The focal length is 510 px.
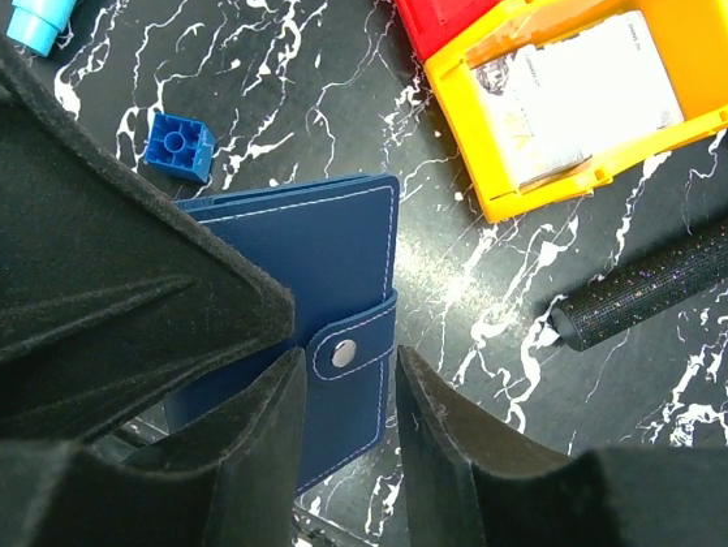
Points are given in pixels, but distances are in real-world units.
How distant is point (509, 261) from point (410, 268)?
75 millimetres

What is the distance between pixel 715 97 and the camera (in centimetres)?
34.7

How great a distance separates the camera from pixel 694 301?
39.6cm

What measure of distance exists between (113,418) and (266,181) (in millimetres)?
290

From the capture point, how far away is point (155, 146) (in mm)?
332

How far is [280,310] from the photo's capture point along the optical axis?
13.0 centimetres

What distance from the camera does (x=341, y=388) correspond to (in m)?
0.16

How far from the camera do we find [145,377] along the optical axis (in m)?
0.11

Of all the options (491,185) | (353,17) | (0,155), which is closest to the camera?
(0,155)

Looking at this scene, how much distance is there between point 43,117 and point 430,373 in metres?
0.09

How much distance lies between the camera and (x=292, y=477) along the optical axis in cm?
11.2

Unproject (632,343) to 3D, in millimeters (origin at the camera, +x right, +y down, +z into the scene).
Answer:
(206, 54, 391)

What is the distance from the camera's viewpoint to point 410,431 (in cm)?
10.6

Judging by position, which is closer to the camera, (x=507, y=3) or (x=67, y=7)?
(x=507, y=3)

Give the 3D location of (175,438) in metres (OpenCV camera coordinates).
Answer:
(-0.031, 0.027, 0.081)

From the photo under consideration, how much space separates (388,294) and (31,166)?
0.361ft

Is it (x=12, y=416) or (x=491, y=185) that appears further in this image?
(x=491, y=185)

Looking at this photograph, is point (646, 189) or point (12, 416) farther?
point (646, 189)

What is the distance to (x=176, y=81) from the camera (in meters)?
0.37

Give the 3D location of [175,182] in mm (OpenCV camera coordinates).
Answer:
(-136, -65, 366)

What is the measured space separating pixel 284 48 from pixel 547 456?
0.37m

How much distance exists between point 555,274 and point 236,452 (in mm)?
355

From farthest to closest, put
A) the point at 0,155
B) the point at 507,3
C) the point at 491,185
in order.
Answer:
the point at 491,185 → the point at 507,3 → the point at 0,155
